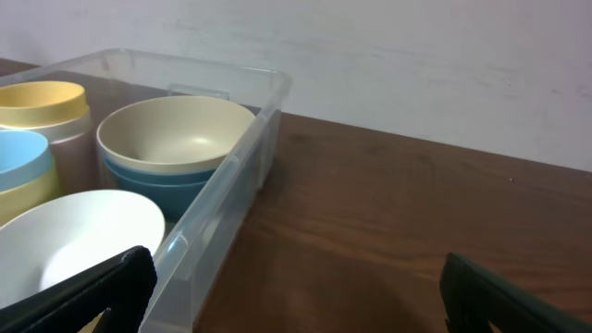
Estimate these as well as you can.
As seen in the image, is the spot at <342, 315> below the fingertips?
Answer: yes
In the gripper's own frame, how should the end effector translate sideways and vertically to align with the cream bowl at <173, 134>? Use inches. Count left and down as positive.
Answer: [6.4, 2.3]
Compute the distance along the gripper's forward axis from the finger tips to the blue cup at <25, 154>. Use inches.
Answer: 6.3
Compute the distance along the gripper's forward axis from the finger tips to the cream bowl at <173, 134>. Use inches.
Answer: 12.2
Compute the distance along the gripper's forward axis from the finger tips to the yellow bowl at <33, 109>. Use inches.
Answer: 7.4
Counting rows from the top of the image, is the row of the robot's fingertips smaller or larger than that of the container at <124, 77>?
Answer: larger
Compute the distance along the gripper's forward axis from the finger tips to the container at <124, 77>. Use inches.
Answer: 14.6
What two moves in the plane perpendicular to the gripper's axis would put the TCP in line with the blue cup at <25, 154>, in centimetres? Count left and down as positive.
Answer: [22.9, 2.5]
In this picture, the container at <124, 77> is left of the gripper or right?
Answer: left
